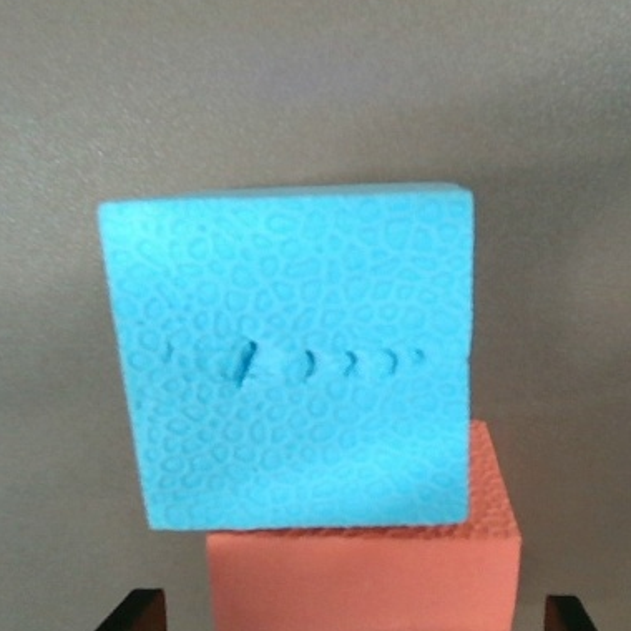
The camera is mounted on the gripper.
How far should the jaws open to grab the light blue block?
58 millimeters

